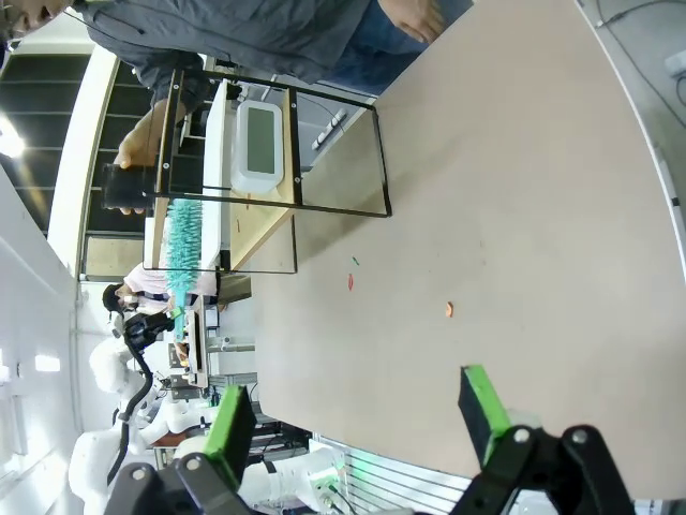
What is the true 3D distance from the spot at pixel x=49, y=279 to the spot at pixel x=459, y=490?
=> about 192.7 inches
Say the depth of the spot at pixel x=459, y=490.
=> about 24.0 inches
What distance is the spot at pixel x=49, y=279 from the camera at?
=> about 146.5 inches
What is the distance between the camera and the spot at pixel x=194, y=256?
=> about 39.9 inches
